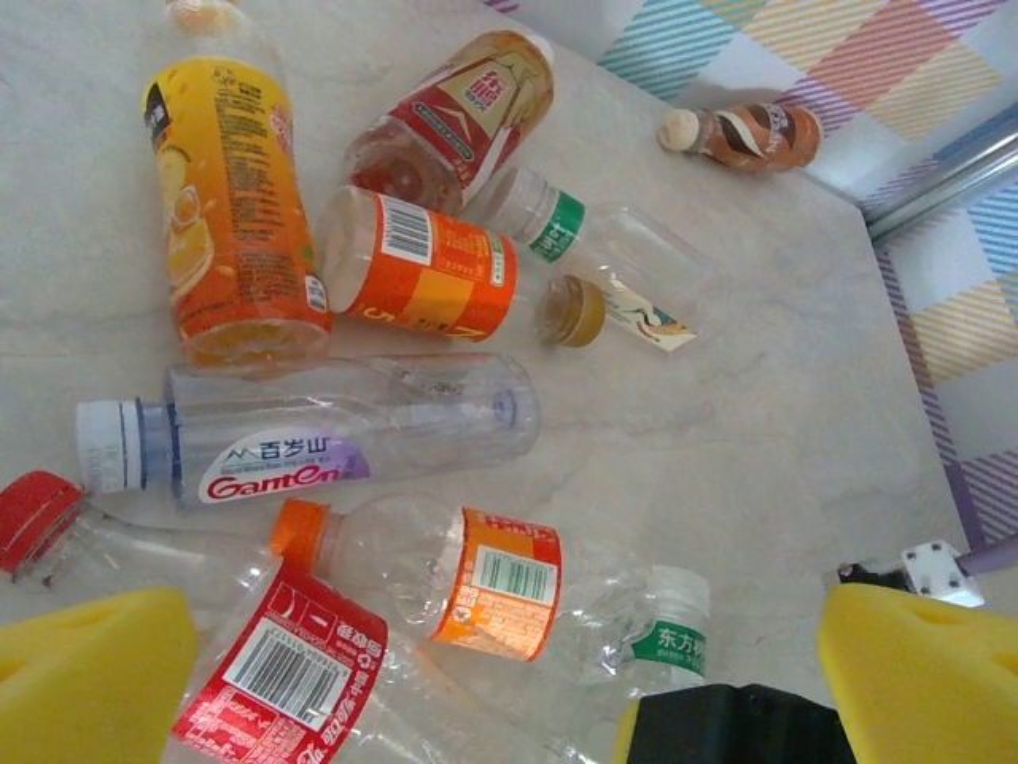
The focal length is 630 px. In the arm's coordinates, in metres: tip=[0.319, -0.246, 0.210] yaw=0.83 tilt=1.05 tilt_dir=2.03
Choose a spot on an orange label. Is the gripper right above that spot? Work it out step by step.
Orange label: pixel (477, 576)
Spot straight below the gripper: (276, 667)
Error right in the image ≈ 0.068 m
Error up in the image ≈ 0.034 m
Image right, in the arm's axes = (cos(yaw), sin(yaw)) = (cos(0.83), sin(0.83)) = (0.675, 0.738)
Image up, in the arm's axes = (-sin(yaw), cos(yaw)) = (-0.738, 0.675)
Move = error right × image right + error up × image up = 0.068 × (0.675, 0.738) + 0.034 × (-0.738, 0.675) = (0.021, 0.073) m
New position = tip + move = (0.319, -0.246) + (0.021, 0.073) = (0.340, -0.173) m
Length of the move = √(0.021² + 0.073²) = 0.076 m
Lined up (within 0.02 m)? 0.076 ≥ 0.02, so no
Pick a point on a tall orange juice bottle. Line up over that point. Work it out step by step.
Tall orange juice bottle: pixel (231, 207)
Spot straight below the gripper: (276, 667)
Error right in the image ≈ -0.045 m
Error up in the image ≈ 0.160 m
Image right, in the arm's axes = (cos(yaw), sin(yaw)) = (cos(0.83), sin(0.83)) = (0.675, 0.738)
Image up, in the arm's axes = (-sin(yaw), cos(yaw)) = (-0.738, 0.675)
Move = error right × image right + error up × image up = -0.045 × (0.675, 0.738) + 0.160 × (-0.738, 0.675) = (-0.148, 0.075) m
New position = tip + move = (0.319, -0.246) + (-0.148, 0.075) = (0.171, -0.171) m
Length of the move = √((-0.148)² + 0.075²) = 0.166 m
Lined up before the move (within 0.02 m)? 0.166 ≥ 0.02, so no
